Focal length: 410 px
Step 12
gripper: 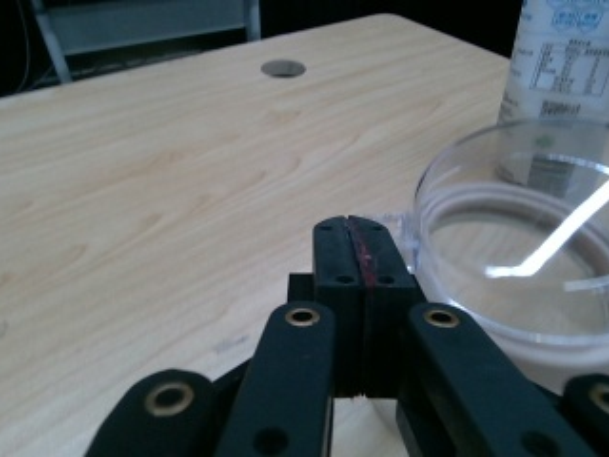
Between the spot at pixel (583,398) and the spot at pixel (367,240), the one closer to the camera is the spot at pixel (583,398).
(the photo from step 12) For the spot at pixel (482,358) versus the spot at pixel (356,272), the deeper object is the spot at pixel (356,272).
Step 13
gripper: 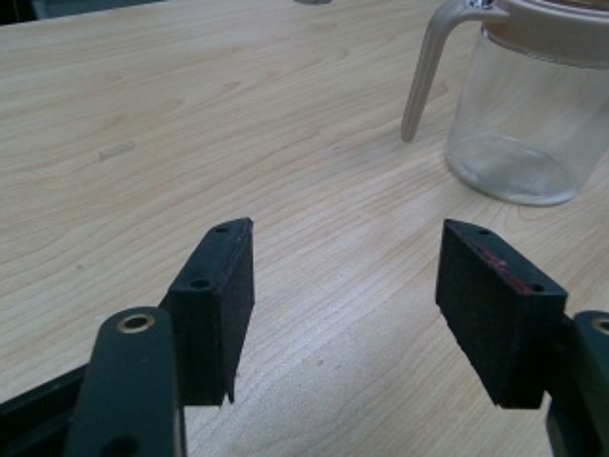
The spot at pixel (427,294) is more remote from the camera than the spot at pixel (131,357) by 17.6cm.
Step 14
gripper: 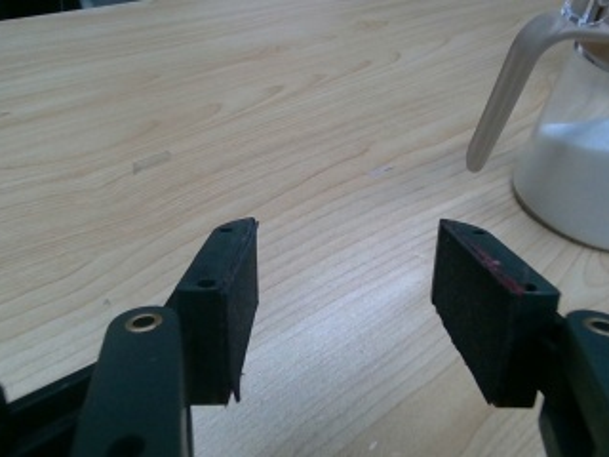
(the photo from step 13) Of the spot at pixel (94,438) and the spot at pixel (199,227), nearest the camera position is the spot at pixel (94,438).
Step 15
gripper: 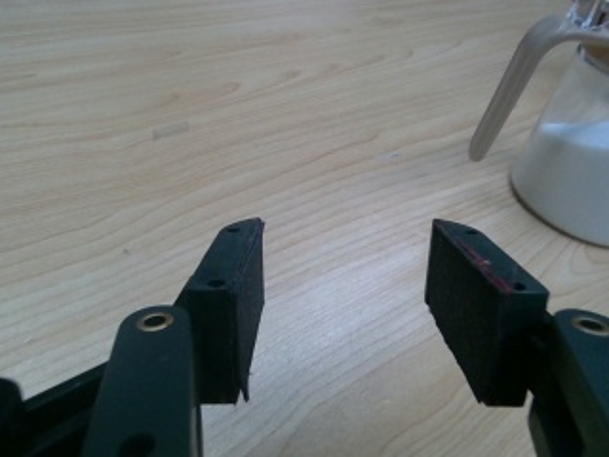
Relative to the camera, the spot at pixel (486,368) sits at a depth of 7.8cm.
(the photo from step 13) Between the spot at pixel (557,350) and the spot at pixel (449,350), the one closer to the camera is the spot at pixel (557,350).
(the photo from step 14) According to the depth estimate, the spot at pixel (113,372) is 5.7cm from the camera.
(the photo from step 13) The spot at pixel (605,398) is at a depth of 5.4cm.
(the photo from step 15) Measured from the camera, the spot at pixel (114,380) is 5.6cm away.
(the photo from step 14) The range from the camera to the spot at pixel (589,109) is 24.2cm.
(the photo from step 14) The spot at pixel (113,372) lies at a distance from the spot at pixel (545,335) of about 7.2cm.
